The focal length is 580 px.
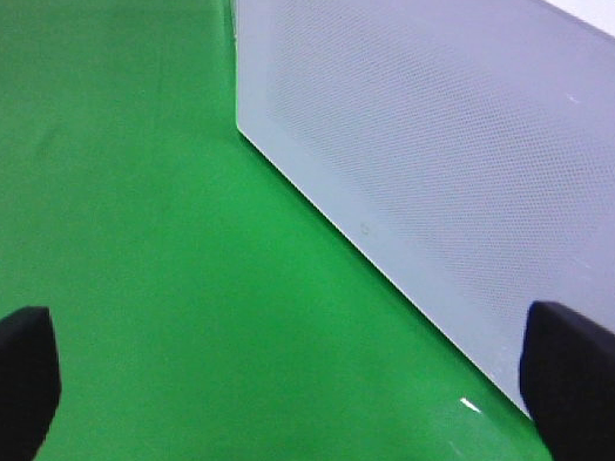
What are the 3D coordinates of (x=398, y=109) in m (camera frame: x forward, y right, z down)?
(0.348, 0.055, -0.073)

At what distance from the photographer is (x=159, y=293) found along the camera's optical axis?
1.438 feet

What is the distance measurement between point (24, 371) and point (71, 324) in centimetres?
33.6

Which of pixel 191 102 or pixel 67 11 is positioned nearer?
pixel 191 102

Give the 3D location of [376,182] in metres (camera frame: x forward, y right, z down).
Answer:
(0.401, 0.048, -0.033)

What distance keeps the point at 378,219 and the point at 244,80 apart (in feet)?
0.58

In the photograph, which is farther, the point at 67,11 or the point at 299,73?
the point at 67,11

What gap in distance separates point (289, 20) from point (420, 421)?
11.33 inches

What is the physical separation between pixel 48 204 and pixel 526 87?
0.39m

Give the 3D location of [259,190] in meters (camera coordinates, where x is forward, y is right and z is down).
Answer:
(0.512, -0.042, -0.036)

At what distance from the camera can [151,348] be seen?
1.345 feet

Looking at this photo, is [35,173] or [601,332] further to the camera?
[35,173]

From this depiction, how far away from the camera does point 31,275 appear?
1.449 ft

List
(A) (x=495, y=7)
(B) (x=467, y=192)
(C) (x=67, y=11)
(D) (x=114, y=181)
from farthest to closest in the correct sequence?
1. (C) (x=67, y=11)
2. (D) (x=114, y=181)
3. (B) (x=467, y=192)
4. (A) (x=495, y=7)

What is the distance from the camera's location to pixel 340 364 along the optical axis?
1.353 ft

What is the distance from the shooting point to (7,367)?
0.10 metres

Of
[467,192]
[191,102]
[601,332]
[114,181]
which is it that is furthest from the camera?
[191,102]

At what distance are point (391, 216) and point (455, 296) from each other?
68 mm

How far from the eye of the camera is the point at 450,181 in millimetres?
340

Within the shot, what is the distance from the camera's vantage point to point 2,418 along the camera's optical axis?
10.0 centimetres

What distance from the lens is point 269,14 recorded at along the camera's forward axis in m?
0.42

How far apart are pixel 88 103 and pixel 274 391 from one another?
1.158 ft

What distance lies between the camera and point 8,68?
23.63 inches
